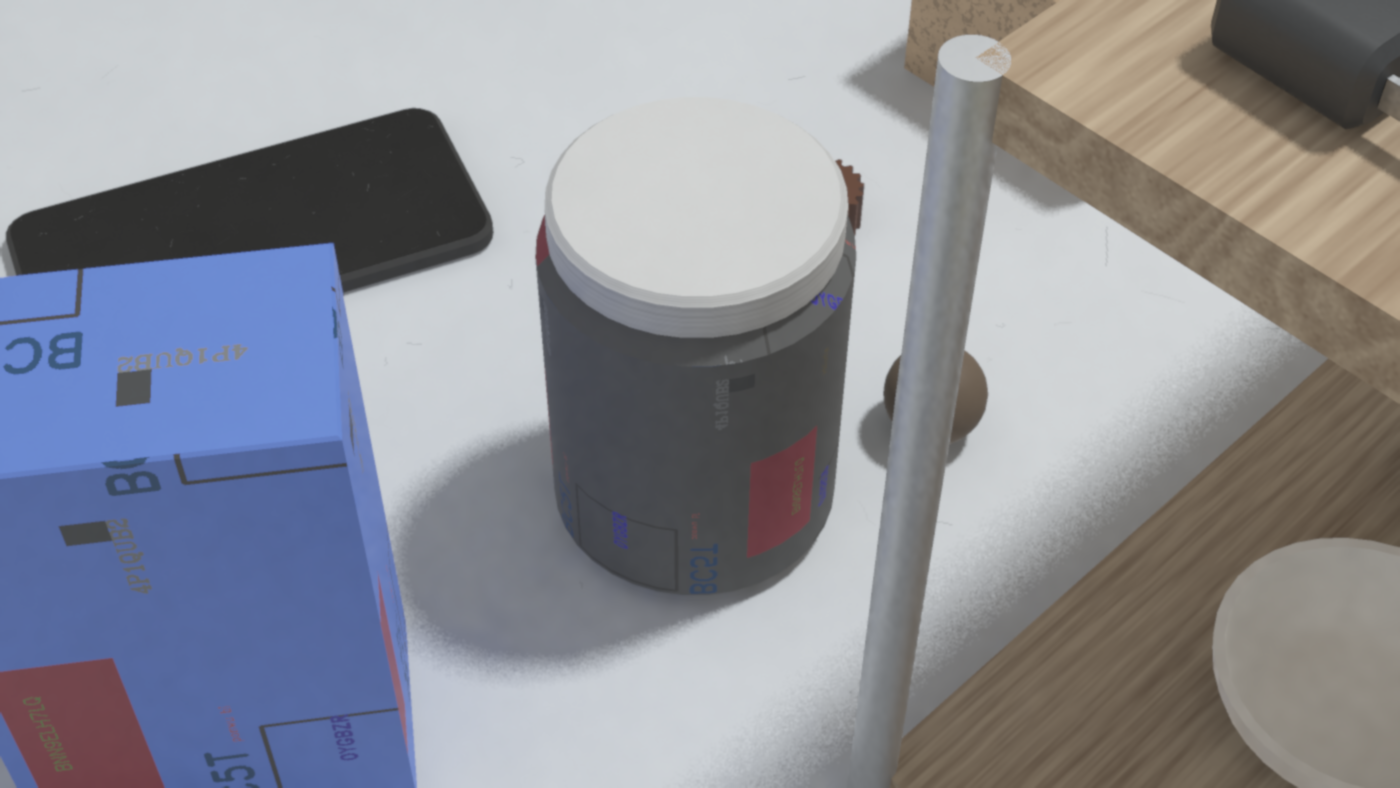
In this image, the depth of the spot at pixel (406, 645) is roughly 0.558 m.
Along the camera's viewing axis, the jar at (695, 341) is 0.493 m out.
The phone at (279, 199) lies at roughly 0.673 m from the camera.
The spot at pixel (1055, 668) appears at a camera distance of 0.542 m.
Looking at the spot at pixel (922, 63) and the spot at pixel (380, 510), what sits nearer the lens is the spot at pixel (380, 510).
The distance separating the phone at (279, 199) and the jar at (695, 341) is roughly 0.237 m.
Given the spot at pixel (958, 402) and the spot at pixel (30, 175), the farther one from the lens is the spot at pixel (30, 175).
A string stretched from the spot at pixel (922, 63) to the spot at pixel (958, 402) would measure 0.181 m.
